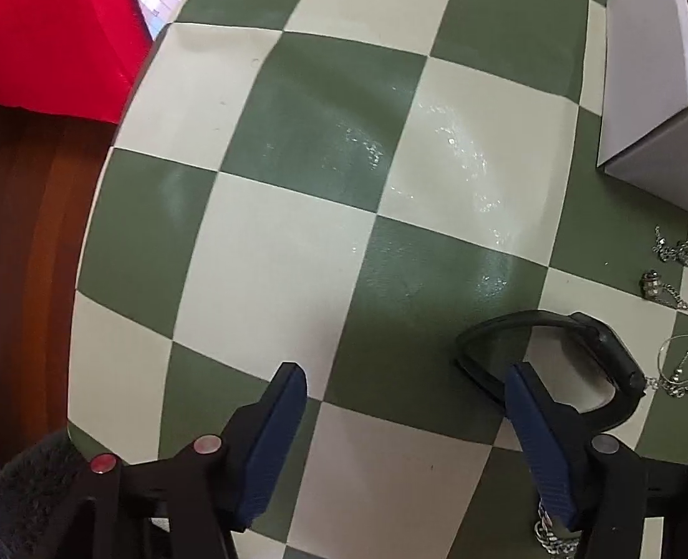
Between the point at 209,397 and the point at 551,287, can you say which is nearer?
the point at 551,287

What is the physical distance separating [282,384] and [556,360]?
0.373 feet

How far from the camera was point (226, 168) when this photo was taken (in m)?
0.166

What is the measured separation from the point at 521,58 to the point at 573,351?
140 millimetres

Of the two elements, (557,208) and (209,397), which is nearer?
(557,208)

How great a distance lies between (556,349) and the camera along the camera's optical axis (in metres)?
0.142

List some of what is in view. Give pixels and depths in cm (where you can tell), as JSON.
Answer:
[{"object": "black band", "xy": [552, 337]}, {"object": "table", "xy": [302, 106], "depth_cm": 16.1}]

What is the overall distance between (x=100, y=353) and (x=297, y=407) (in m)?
0.139

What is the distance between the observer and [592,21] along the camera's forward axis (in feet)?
0.459

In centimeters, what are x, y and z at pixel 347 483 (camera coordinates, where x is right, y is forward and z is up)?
(-0.1, 15.4, -9.1)

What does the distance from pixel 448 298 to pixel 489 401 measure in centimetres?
4.8

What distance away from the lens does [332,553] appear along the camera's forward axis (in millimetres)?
154

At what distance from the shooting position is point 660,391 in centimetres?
13.2

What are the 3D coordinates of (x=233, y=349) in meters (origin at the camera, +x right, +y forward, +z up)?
(-0.049, 0.163, -0.031)

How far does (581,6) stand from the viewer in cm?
14.1

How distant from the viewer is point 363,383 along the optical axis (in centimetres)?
15.4

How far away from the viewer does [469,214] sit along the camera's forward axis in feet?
0.489

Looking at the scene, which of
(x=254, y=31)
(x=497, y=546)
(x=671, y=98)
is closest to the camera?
(x=671, y=98)
